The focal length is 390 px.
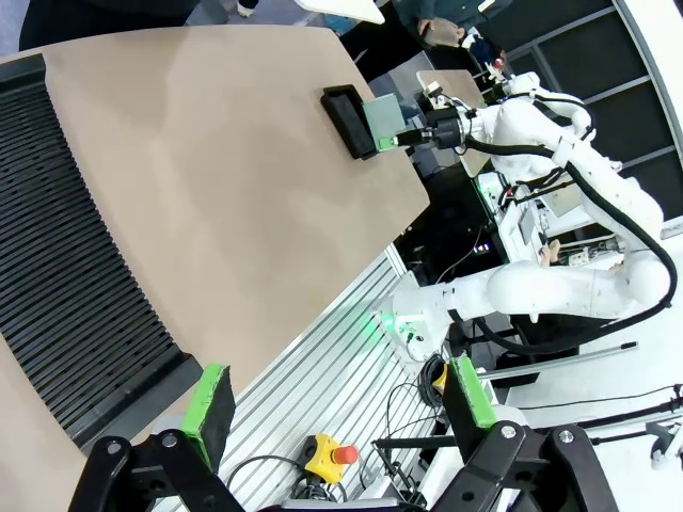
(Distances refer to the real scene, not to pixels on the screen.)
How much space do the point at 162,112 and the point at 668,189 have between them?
5383 millimetres

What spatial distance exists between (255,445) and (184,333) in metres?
0.306

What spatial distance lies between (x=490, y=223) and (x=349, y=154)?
134.1cm

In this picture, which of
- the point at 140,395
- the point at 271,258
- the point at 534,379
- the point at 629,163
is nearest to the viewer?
the point at 140,395

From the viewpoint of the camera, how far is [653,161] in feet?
11.542

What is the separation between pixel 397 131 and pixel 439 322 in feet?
1.666

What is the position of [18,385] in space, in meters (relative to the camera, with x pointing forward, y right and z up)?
(0.284, -0.332, -0.128)

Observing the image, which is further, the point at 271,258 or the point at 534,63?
the point at 534,63

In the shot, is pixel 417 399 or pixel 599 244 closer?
pixel 417 399

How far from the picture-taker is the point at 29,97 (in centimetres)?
34.3

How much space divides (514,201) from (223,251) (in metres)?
2.120

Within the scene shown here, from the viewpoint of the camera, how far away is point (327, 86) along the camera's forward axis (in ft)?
2.850

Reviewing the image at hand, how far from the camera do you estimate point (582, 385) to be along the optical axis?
3.012m

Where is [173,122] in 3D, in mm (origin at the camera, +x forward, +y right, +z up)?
(537, -260, 217)

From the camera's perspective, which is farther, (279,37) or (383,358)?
(383,358)

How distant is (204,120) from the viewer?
1.911ft

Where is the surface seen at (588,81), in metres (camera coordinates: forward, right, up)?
(3.510, 2.886, 2.103)

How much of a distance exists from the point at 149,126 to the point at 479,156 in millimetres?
1949

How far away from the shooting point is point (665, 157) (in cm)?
339.6

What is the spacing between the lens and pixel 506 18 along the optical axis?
11.757ft

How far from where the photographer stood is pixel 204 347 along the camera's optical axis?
1.592ft

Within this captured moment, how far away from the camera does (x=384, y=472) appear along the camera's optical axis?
0.864 m

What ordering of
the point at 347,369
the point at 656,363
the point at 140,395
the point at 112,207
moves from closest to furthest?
the point at 140,395, the point at 112,207, the point at 347,369, the point at 656,363
